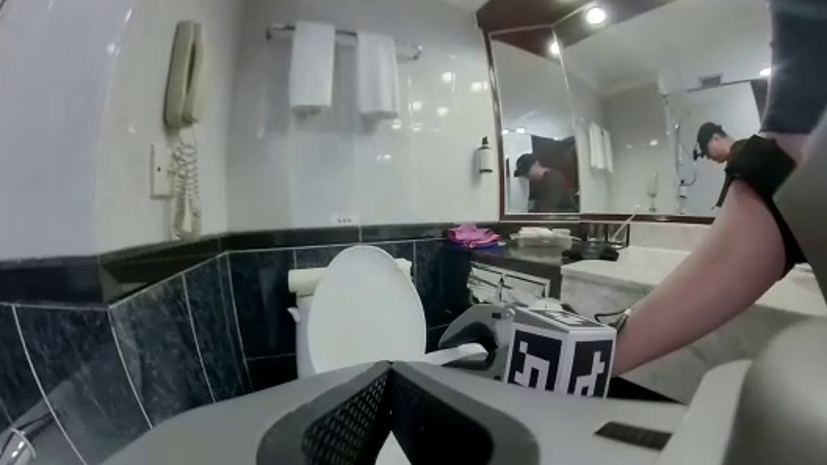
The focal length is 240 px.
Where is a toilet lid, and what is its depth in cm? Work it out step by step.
Location: (365, 317)
Edge pixels: (310, 313), (419, 298)
Span in the image = sqrt((419 - 310)**2 + (313 - 298)**2) = 110 px
Real span ~ 32.2 cm
Distance from the camera = focal length * real span / span in the image = 240 * 32.2 / 110 = 70.3 cm
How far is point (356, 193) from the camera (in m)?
0.845
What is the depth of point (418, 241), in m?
0.958
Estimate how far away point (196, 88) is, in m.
0.311
